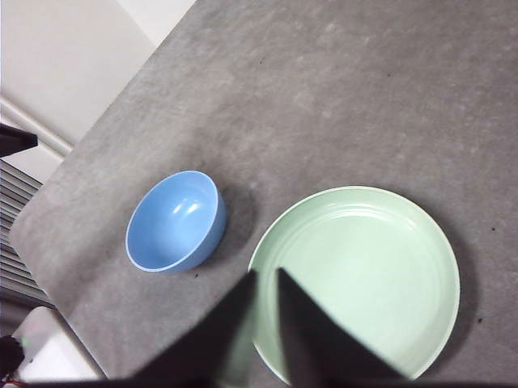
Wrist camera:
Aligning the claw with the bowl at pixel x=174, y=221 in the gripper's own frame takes 124 mm left and 145 mm down.
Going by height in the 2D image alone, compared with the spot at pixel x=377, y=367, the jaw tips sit higher.
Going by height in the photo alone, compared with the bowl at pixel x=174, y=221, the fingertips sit lower.
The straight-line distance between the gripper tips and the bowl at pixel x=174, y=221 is 395 mm.
